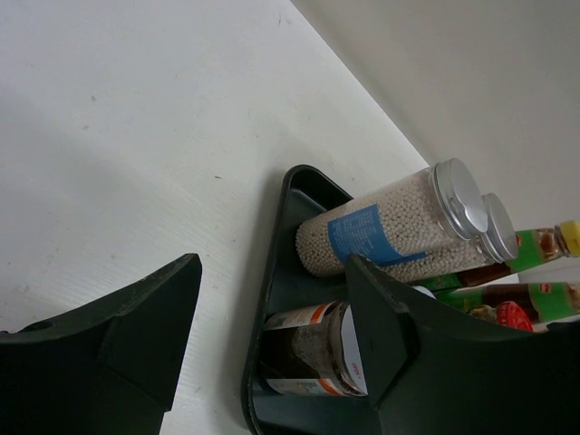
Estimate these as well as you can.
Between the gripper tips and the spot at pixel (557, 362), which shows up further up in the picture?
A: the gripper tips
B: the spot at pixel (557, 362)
A
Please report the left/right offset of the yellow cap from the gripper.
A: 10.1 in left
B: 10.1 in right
B
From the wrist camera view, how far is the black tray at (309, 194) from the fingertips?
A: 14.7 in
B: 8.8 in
B
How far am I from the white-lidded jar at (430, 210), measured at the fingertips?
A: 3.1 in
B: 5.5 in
B
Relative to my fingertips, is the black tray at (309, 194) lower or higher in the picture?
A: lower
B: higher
B
